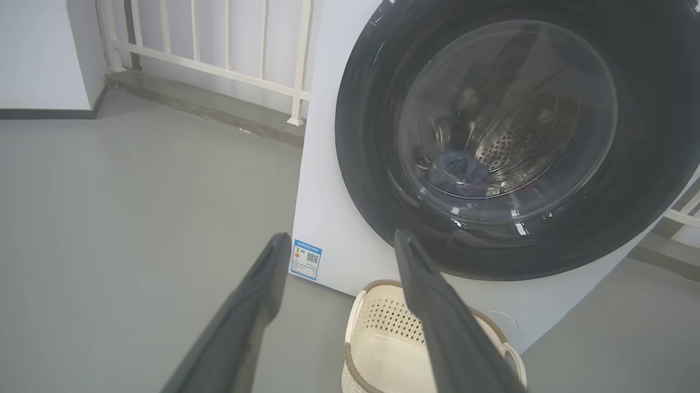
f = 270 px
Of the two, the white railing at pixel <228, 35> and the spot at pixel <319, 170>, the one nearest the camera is the spot at pixel <319, 170>.
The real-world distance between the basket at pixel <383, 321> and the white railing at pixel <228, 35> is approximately 139.9 cm.
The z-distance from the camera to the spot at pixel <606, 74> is 31.5 cm.
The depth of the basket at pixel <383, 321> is 59.9 cm.
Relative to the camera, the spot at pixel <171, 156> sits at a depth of 103.3 cm.
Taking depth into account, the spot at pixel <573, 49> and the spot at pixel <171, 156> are 121.9 cm apart.
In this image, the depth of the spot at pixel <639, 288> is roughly 99.2 cm.
